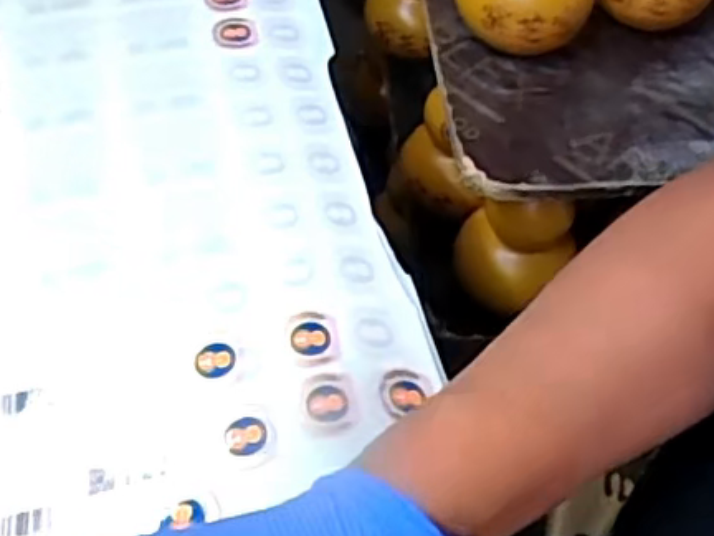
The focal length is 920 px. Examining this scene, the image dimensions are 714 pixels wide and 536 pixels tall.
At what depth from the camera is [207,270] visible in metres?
0.422

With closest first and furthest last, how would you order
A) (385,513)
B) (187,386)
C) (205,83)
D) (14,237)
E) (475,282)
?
(385,513) → (187,386) → (14,237) → (205,83) → (475,282)

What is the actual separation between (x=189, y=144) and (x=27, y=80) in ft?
0.333

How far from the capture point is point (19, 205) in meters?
0.443

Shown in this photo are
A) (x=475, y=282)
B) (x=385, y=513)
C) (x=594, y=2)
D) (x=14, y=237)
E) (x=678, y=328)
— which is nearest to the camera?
(x=385, y=513)

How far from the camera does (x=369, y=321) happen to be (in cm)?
41.1

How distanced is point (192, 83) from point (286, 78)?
51 mm

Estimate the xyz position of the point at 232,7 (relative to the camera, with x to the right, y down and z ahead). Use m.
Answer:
(-0.072, -0.151, 0.534)

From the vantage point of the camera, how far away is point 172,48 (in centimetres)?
51.2

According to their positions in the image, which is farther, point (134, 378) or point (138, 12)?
point (138, 12)

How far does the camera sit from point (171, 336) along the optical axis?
15.85 inches

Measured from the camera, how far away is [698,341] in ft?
1.039

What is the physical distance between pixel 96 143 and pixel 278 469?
19.7 cm

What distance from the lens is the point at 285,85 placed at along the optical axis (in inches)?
19.68

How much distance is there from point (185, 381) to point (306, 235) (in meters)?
0.090

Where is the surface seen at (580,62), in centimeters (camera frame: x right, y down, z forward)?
(17.1, -15.7, 68.4)

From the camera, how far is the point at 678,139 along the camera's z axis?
0.635 meters

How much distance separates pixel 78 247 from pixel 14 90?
0.110 metres

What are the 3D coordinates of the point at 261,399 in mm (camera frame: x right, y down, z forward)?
(-38, 53, 381)

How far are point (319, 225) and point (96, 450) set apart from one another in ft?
0.462

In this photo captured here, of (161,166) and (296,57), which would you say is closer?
(161,166)

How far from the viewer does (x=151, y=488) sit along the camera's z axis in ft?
1.200

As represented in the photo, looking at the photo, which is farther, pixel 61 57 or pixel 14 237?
pixel 61 57
